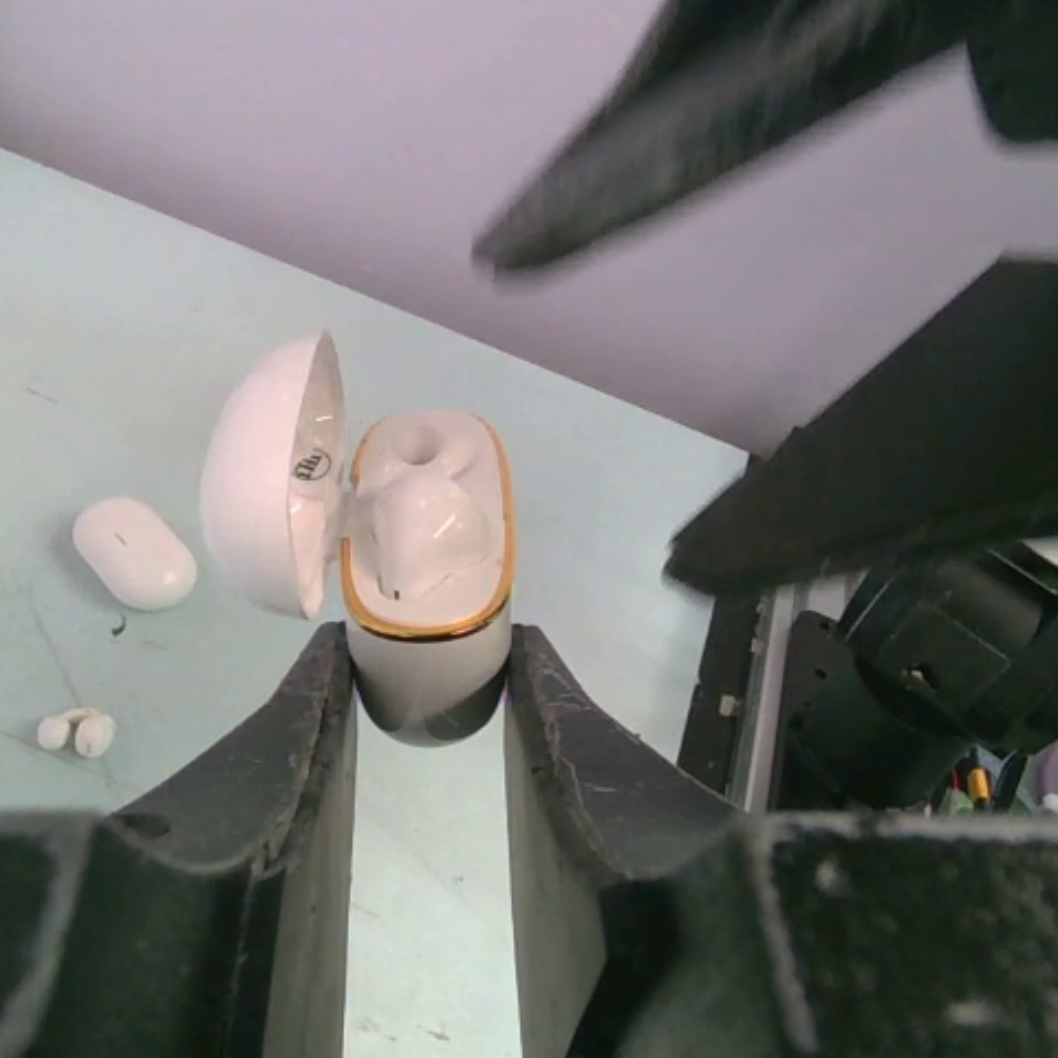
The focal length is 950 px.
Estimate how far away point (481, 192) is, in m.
0.68
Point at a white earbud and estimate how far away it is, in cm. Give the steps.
Position in the image: (89, 726)
Endpoints: (40, 724), (111, 737)
Size in pixels = √((111 - 40)² + (737 - 724)²) = 72 px
Physical size ≈ 2.9 cm
Depth = focal length · physical size / size in pixels = 950 · 2.9 / 72 = 38.3 cm
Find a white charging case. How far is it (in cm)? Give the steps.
Position in the image: (400, 512)
Endpoints: (234, 392), (509, 645)
Size in pixels = √((509 - 234)² + (645 - 392)²) = 374 px
Physical size ≈ 4.8 cm
Depth = focal length · physical size / size in pixels = 950 · 4.8 / 374 = 12.2 cm
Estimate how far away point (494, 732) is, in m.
0.42
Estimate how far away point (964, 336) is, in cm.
13.0
